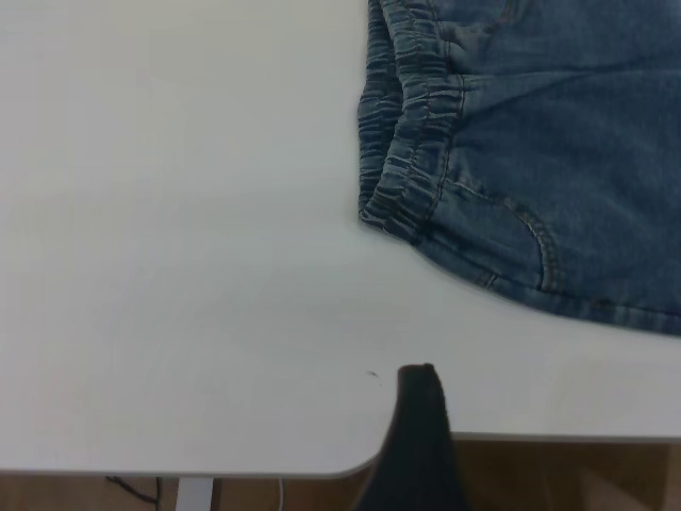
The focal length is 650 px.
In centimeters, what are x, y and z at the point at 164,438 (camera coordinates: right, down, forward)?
(-10.7, 10.2, 38.1)

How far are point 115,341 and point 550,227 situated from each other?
0.289 meters

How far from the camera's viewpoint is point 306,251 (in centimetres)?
44.6

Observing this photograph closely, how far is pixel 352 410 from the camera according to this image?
1.275 ft

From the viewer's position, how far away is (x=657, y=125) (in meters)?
0.461

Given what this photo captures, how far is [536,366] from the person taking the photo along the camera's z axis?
40.3cm

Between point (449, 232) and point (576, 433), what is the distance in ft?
0.476

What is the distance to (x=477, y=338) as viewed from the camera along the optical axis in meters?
0.413

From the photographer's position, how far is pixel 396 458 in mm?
93

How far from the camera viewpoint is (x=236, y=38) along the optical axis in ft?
1.775

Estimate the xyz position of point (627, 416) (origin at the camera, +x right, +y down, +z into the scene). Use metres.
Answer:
(0.164, 0.091, 0.388)

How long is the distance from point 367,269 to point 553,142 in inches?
6.19

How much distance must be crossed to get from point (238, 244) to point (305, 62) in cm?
17.5

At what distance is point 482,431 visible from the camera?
38.2 centimetres

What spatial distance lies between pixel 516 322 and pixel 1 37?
0.469m

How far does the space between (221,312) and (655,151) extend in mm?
315

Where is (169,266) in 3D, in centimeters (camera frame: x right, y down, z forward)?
(-12.0, 0.2, 44.1)

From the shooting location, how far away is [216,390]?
39.6cm
